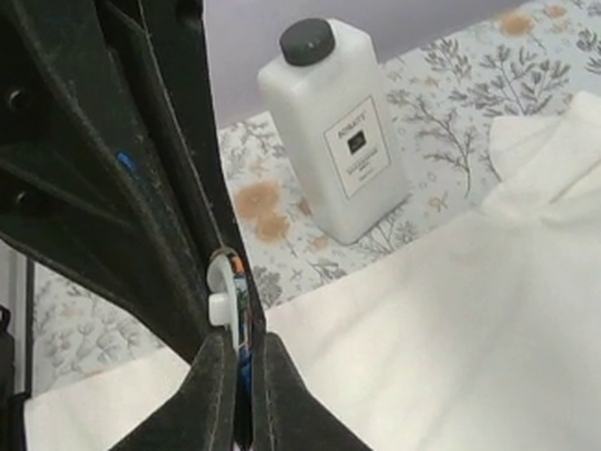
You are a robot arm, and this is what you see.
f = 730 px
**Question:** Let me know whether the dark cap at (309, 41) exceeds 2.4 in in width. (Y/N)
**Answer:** N

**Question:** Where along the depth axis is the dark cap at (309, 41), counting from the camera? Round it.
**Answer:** 0.47 m

